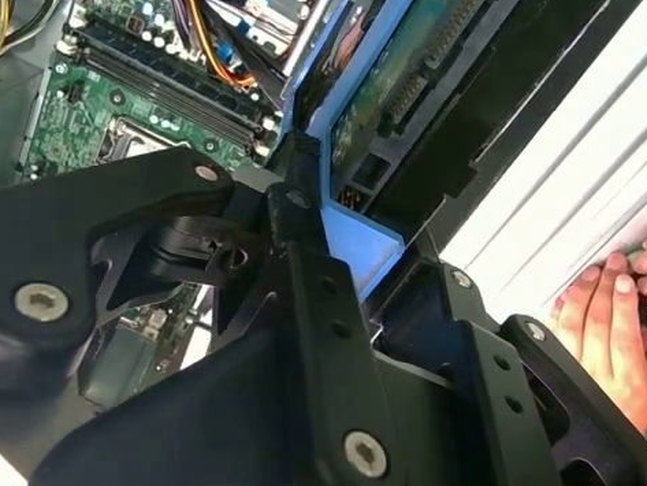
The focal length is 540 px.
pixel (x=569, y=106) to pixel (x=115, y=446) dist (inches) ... 16.1
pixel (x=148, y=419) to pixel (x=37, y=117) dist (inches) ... 16.3
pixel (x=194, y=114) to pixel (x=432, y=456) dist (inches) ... 13.9
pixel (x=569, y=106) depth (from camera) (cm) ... 39.4
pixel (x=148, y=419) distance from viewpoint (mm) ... 66
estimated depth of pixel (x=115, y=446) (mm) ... 61
